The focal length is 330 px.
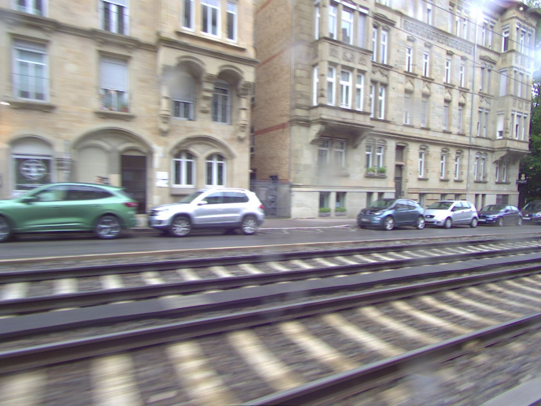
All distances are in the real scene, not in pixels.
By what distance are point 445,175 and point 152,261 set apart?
1033 inches

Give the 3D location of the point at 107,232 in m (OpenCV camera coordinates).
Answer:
(-4.82, 0.83, 9.76)

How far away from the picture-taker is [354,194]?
21511 millimetres

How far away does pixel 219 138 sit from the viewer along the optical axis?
54.5 feet

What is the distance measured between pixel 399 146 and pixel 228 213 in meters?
16.8

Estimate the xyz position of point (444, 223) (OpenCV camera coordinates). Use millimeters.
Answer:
(9859, 1116, 19007)

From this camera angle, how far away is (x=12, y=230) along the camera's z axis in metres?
8.86

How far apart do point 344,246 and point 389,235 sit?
4582 millimetres

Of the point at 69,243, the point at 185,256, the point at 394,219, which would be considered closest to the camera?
the point at 185,256

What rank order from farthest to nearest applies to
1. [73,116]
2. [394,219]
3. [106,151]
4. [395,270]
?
[394,219]
[106,151]
[73,116]
[395,270]

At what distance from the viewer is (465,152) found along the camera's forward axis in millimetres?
28034

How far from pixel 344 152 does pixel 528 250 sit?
1215 centimetres

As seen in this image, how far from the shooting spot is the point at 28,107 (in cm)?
1257

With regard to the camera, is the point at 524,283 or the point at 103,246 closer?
the point at 524,283

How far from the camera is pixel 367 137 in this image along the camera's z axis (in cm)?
2210

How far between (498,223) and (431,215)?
21.0 feet

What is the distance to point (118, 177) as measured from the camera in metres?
14.8

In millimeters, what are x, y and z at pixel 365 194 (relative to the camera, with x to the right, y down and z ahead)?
(6432, -543, 22732)

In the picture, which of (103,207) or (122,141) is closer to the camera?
(103,207)

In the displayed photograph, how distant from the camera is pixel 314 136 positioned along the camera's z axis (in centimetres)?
1915

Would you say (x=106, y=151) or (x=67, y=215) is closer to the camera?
(x=67, y=215)

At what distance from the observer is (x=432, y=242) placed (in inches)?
423

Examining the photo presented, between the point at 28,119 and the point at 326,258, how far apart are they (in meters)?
12.3
